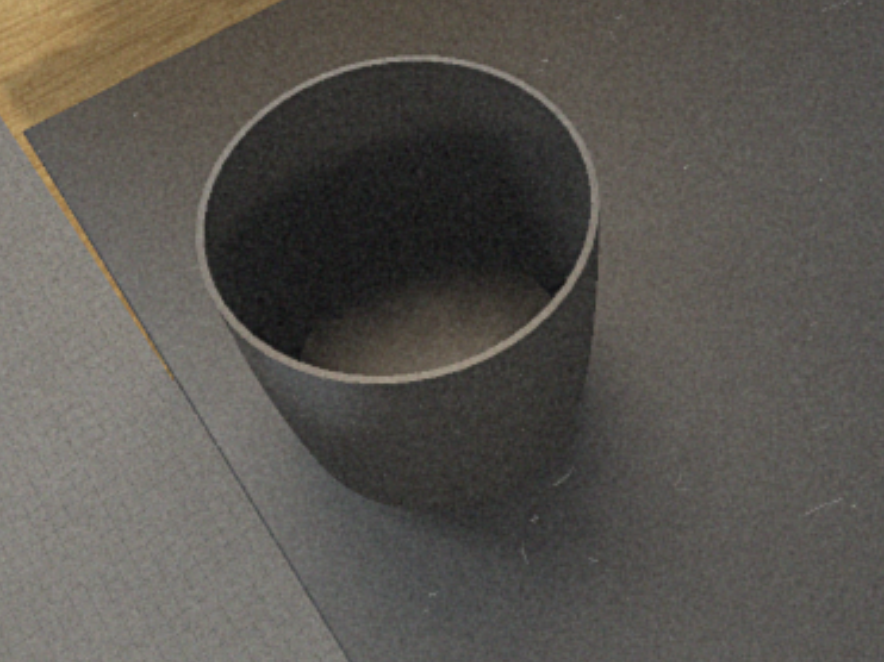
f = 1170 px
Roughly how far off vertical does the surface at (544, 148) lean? 1 deg
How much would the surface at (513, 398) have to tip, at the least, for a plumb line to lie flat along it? 1 deg
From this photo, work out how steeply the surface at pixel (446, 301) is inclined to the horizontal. 0 deg
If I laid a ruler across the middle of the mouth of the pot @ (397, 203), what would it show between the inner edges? 216 millimeters
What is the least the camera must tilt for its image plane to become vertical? 59 deg
